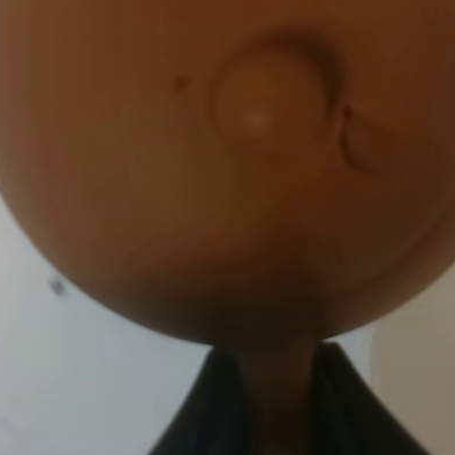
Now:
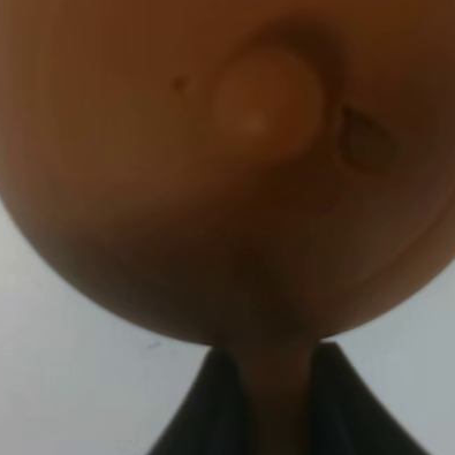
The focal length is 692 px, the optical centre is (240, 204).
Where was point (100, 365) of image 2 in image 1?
out of view
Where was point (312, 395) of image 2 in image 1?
on the gripper
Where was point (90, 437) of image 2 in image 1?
out of view
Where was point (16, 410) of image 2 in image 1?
out of view
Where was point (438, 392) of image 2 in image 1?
out of view
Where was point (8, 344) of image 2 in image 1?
out of view
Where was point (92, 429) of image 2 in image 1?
out of view
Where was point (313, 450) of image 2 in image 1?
on the gripper
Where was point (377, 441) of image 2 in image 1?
on the gripper
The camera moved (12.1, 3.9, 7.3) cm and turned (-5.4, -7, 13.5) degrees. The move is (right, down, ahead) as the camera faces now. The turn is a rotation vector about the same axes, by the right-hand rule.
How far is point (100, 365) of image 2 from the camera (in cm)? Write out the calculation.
Match in image 1: out of view, so can't triangulate
Depth ≈ 17.7 cm
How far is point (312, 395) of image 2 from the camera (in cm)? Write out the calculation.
Match in image 1: it moves with the camera, so can't triangulate
Depth ≈ 10.2 cm
